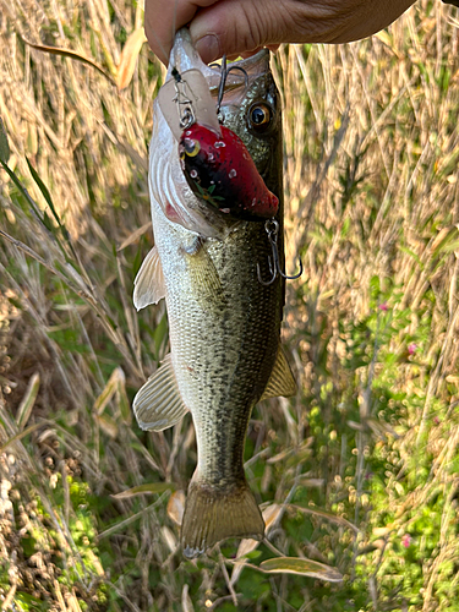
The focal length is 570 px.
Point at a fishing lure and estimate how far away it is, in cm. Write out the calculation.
Location: (214, 149)
Opposite edges: (173, 70), (252, 219)
Span in the image = √((252 - 173)² + (219 - 70)²) = 169 px
Real span ≈ 7.8 cm
Depth = focal length · real span / span in the image = 570 · 7.8 / 169 = 26.3 cm
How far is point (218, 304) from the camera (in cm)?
36.0
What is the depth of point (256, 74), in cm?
32.8
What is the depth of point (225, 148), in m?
0.259
